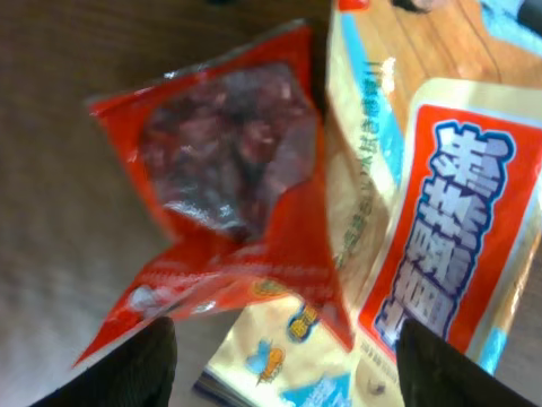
which of the red plastic packet seen at 219,180 and the yellow plastic packet seen at 457,215 does the camera see from farther away
The red plastic packet
I need the actual distance from the red plastic packet seen at 219,180 to the yellow plastic packet seen at 457,215, not the on-screen one. Measure in inches.
3.6 inches
So how far away from us is the spot at pixel 364,172 in this picture in inches?
5.4 inches
Which is closer: the spot at pixel 417,63, the spot at pixel 533,294?
The spot at pixel 417,63
Along the viewing direction, how far away is the spot at pixel 392,211 in inches?
5.1 inches
Is the spot at pixel 166,367 more in the foreground than the spot at pixel 331,314? (Y/N)
Y
Tell me how far into the scene the spot at pixel 444,161 sits, measured from the camera. Measure in inches.
4.2 inches
Quick check: how far is the spot at pixel 533,294 from the spot at pixel 417,63 in inches?
4.3 inches
